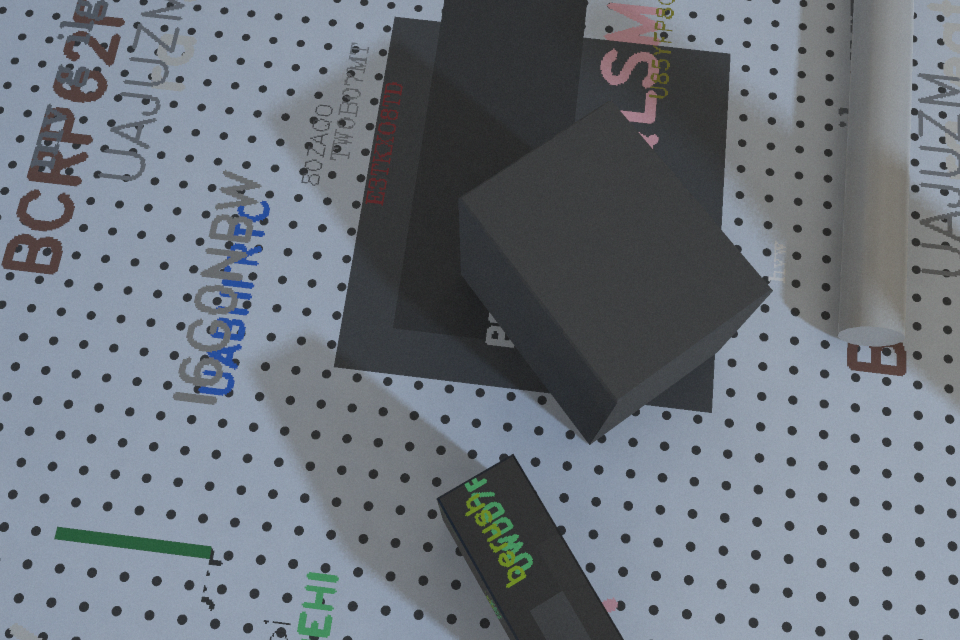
Camera-to-box located at (603, 269) range?
Answer: 323 millimetres or so.
Judging from the image, how far is the box located at (603, 269) from point (723, 286)?
Answer: They're about 40 millimetres apart.
Distance of point (909, 52) from the lens?
Answer: About 413 millimetres.
